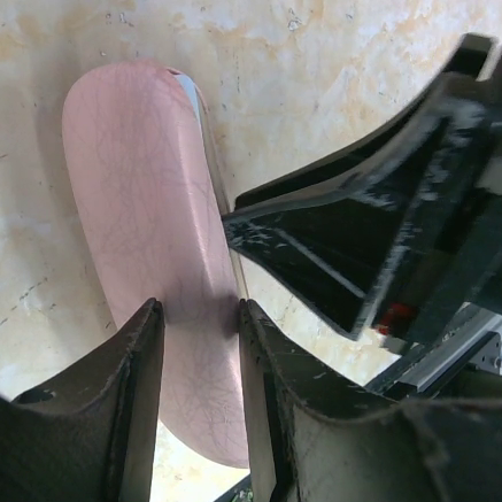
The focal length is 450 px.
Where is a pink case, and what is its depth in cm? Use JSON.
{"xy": [136, 155], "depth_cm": 13.5}
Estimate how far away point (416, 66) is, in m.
0.351
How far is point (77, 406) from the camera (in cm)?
6.7
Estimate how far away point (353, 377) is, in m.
0.347
